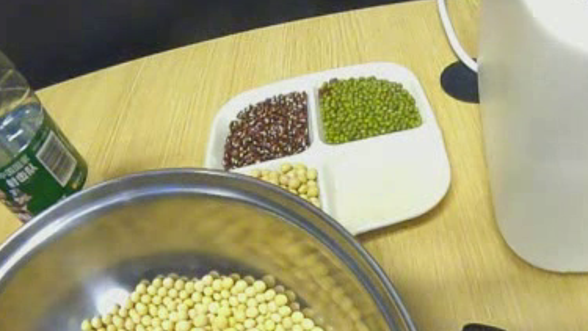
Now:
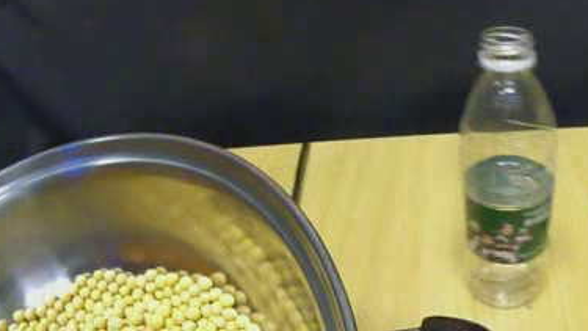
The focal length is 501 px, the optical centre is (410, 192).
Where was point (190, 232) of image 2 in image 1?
[235, 242]
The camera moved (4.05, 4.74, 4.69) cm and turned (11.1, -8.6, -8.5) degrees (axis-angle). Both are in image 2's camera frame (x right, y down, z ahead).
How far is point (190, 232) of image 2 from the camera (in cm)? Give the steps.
In image 1: (235, 242)
Lens distortion: too large to triangulate
Depth ~ 19.7 cm
